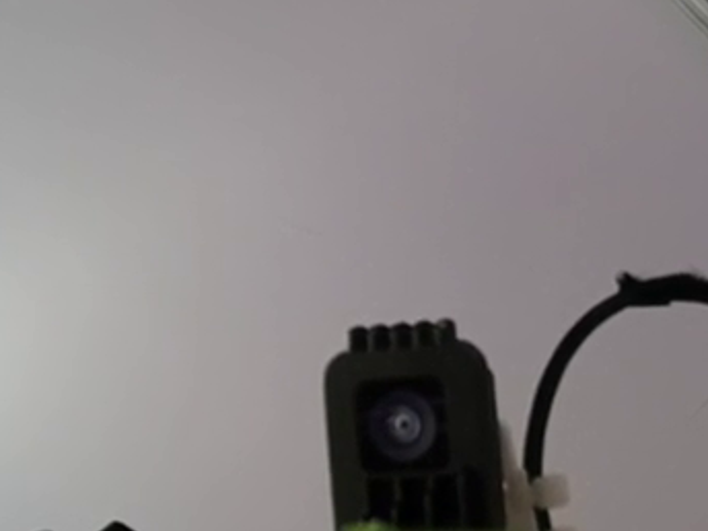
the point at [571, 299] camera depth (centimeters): 88.4
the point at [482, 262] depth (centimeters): 88.8
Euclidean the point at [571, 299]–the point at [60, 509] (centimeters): 45.8
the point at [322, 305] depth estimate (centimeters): 87.6
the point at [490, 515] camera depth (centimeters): 22.0
